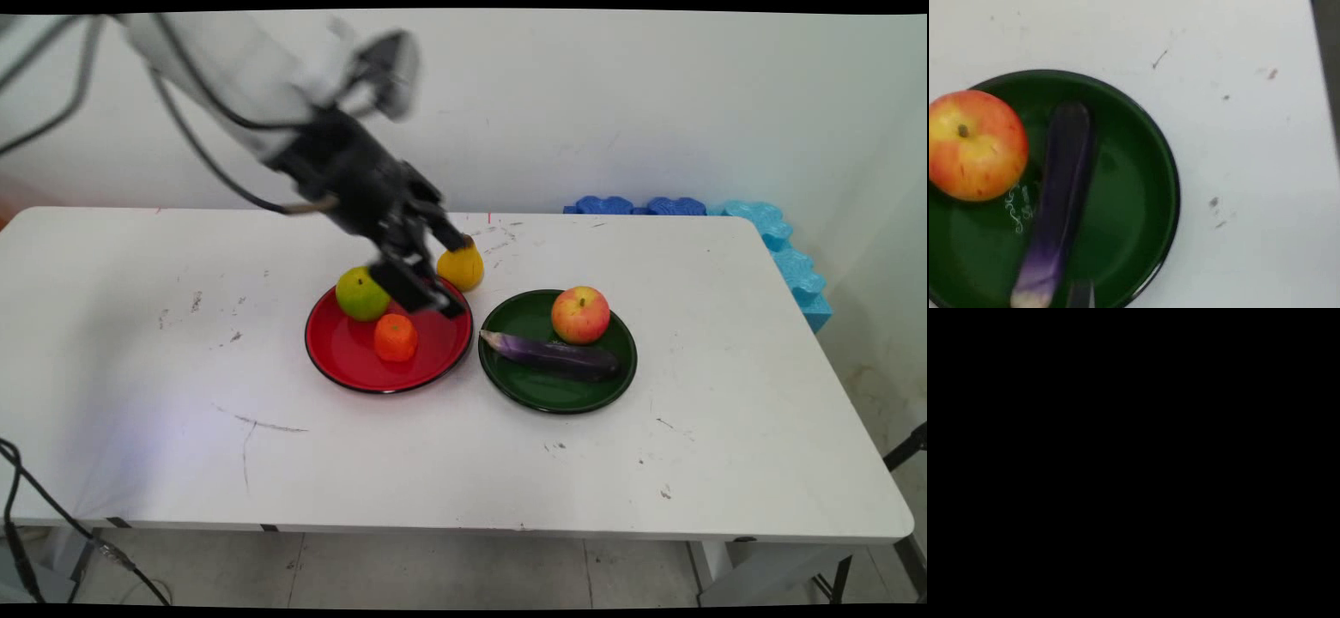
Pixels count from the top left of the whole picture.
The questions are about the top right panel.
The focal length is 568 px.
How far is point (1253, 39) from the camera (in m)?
0.517
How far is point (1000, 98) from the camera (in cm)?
47.5
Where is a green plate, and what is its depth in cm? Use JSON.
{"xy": [1130, 201], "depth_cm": 46.0}
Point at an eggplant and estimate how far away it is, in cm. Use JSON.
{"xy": [1054, 227], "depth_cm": 42.5}
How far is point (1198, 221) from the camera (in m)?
0.462
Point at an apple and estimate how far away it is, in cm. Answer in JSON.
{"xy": [970, 143], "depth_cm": 41.2}
